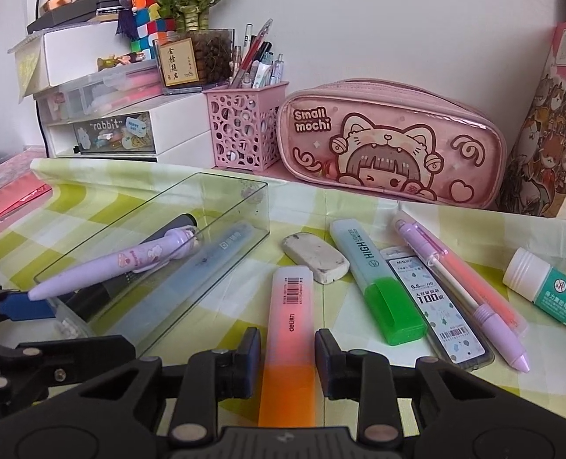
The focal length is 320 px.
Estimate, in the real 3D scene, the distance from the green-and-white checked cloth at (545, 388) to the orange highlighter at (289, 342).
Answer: 14.9 centimetres
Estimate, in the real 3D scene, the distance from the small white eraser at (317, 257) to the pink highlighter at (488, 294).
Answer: 11.6 centimetres
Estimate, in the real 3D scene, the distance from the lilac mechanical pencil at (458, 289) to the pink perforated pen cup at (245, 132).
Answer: 28.6 centimetres
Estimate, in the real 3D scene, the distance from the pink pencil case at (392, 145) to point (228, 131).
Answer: 19.7 centimetres
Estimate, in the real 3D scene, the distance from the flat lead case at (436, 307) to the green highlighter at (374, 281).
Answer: 4.2 centimetres
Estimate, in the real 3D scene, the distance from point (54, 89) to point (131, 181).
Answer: 17.0 centimetres
